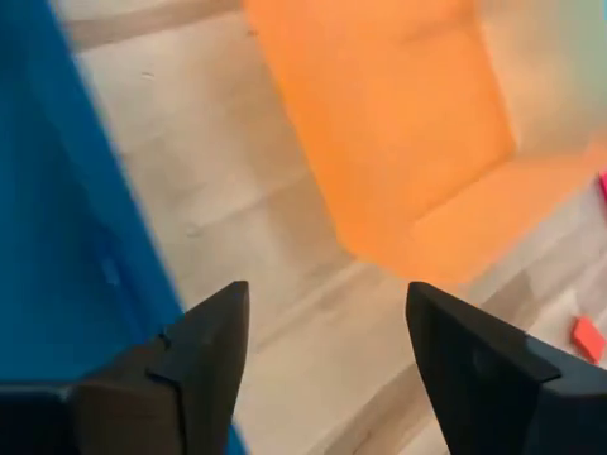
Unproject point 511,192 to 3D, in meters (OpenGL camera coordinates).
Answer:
(0.128, 0.021, -0.253)

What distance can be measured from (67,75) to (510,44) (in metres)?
0.288

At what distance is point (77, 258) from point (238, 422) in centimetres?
11.2

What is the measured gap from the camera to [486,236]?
0.213 metres

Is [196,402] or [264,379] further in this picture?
[264,379]

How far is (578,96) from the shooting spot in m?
0.265

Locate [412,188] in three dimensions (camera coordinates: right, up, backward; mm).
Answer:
(68, 24, -257)

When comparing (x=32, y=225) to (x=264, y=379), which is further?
(x=264, y=379)

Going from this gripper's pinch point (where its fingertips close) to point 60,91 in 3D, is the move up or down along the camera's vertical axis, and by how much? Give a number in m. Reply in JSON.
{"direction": "up", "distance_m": 0.071}

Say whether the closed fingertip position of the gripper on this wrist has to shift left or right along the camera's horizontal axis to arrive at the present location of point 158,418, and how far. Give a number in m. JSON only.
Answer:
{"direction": "left", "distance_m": 0.027}

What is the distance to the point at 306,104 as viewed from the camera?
0.220m

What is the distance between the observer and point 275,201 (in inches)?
8.40

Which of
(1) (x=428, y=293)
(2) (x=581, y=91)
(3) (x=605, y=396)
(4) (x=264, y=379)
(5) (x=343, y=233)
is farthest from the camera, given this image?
(2) (x=581, y=91)

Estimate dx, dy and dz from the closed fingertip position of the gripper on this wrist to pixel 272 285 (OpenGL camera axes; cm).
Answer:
(-2.5, -1.0, -10.4)

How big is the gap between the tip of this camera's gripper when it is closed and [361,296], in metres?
0.134

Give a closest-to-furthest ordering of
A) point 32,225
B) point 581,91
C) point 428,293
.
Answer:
point 428,293
point 32,225
point 581,91

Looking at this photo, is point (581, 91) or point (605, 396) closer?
point (605, 396)

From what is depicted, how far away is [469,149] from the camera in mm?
281

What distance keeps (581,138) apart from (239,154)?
22.7cm

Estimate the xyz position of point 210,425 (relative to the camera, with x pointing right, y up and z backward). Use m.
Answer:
(-0.017, -0.035, -0.072)

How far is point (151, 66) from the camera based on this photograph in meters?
0.184

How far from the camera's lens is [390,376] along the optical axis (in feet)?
0.823

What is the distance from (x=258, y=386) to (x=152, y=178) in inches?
4.58

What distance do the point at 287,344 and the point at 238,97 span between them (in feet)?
0.426

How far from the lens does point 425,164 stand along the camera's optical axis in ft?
0.861

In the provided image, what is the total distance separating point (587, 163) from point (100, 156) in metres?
0.269

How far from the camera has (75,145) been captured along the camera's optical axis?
6.40 inches
